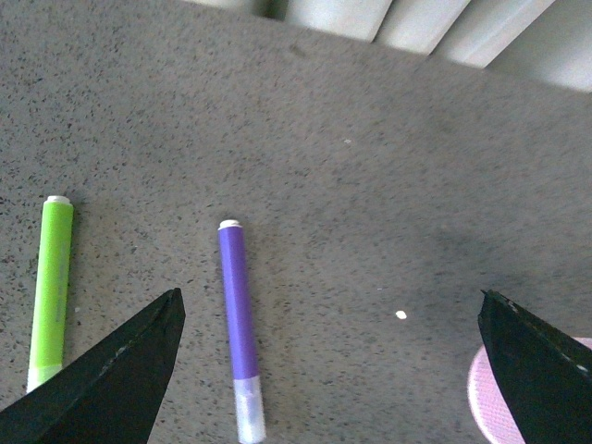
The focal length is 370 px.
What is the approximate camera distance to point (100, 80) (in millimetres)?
260

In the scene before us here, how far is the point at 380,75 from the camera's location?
1.039 ft

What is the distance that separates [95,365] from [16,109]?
0.822 feet

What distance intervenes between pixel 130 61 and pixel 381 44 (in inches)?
8.30

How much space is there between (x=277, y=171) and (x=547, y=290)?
0.767 feet

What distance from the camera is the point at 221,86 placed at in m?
0.280

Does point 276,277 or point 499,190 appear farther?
point 499,190

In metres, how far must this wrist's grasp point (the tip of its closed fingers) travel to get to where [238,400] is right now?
0.143

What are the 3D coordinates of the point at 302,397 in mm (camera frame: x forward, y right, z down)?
(230, 4, 106)

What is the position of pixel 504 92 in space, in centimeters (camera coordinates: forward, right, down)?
(34.4, 19.6, -12.7)

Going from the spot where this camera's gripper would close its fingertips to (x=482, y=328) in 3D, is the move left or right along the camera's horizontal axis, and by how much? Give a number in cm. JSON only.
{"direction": "right", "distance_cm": 4.3}

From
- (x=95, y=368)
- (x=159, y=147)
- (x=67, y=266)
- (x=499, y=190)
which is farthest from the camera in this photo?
(x=499, y=190)

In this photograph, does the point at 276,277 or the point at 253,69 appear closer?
the point at 276,277

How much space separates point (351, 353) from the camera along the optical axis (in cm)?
24.4

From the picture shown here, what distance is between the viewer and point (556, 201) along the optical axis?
1.048ft

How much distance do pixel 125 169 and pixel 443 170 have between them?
242 millimetres

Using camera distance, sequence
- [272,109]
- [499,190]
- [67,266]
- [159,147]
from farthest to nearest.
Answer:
[499,190], [272,109], [159,147], [67,266]

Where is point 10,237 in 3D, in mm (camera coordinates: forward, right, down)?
(219, -171, 6)

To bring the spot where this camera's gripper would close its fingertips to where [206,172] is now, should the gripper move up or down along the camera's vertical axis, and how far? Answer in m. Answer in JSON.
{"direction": "up", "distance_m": 0.059}

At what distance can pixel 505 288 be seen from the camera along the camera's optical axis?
0.284 metres

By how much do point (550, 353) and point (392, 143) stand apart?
24.3cm

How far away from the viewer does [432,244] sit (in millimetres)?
280

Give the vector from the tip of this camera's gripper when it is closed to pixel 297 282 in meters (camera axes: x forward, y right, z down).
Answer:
(0.148, -0.008, 0.016)

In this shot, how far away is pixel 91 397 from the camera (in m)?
0.062

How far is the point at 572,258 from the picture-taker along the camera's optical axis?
306 millimetres

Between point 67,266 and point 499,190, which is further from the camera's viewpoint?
point 499,190

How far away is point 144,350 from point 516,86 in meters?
0.399
